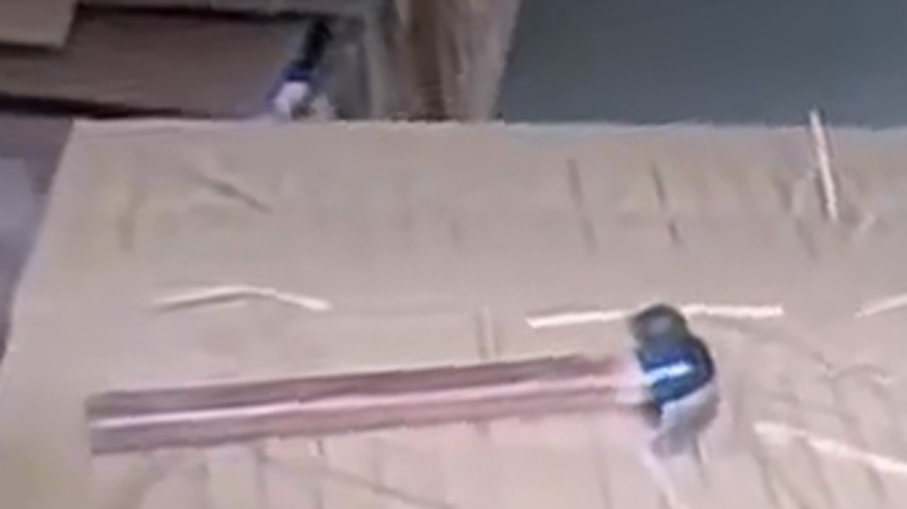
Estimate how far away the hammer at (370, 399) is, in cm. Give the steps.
Edge pixels: (88, 399), (719, 383)
Real size parallel to the image plane ≈ 26.2 cm
Size in the image = √((719 - 88)² + (399 - 383)²) = 631 px
Focal length ≈ 2110 px
Distance = focal length × real size / size in the image = 2110 × 26.2 / 631 = 87.6 cm
